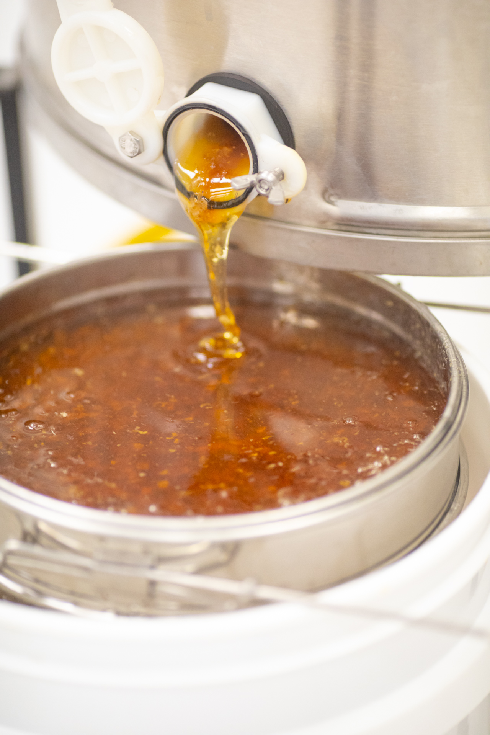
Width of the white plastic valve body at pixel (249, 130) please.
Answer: 7.2 cm
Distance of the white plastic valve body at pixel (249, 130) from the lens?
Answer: 54.2 cm
